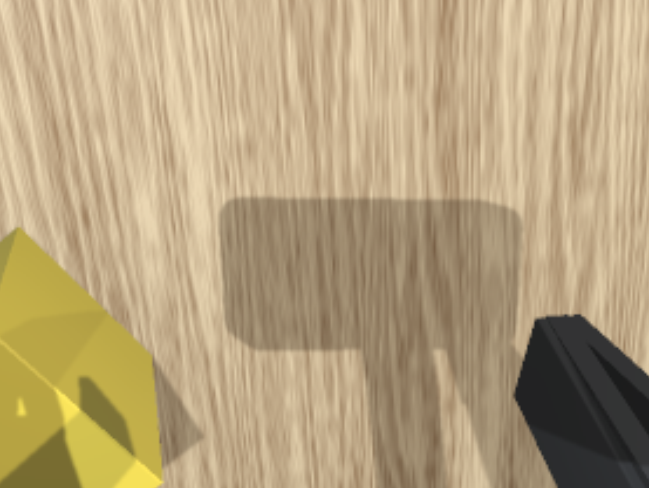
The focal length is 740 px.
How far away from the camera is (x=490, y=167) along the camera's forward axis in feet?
0.692

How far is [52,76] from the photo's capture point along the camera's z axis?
0.169 meters

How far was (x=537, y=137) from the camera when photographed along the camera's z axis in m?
0.211

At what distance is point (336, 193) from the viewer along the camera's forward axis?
202 millimetres

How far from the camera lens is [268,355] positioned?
21.6 centimetres

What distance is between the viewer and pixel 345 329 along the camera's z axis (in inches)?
8.65
